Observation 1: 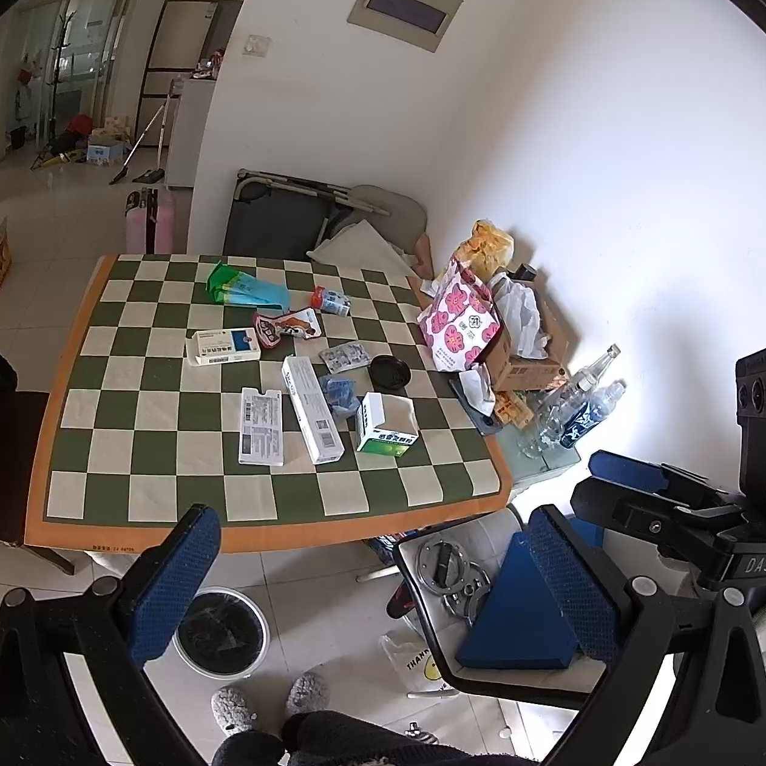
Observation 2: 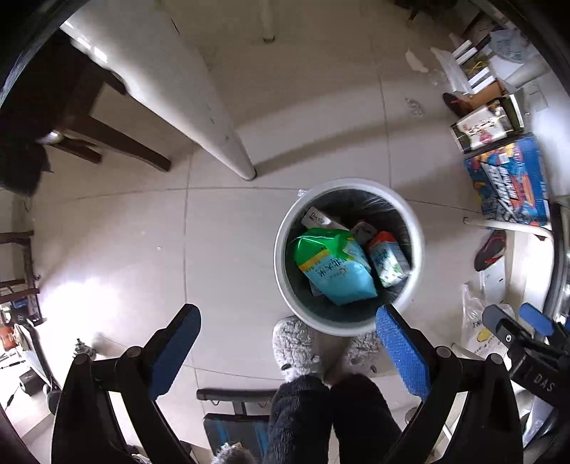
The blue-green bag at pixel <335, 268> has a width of 10.3 cm.
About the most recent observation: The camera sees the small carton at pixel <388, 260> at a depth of 33.9 cm.
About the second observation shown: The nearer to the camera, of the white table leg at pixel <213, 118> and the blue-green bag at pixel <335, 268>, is the white table leg.
